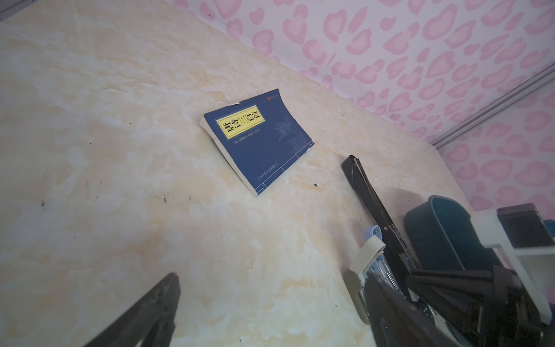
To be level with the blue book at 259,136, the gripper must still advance 9.8 in.
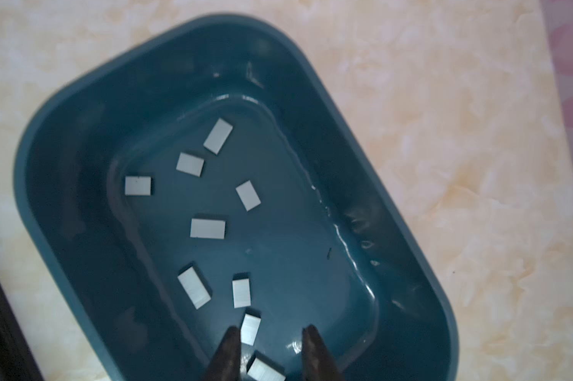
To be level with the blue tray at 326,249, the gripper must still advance 3.9 in.
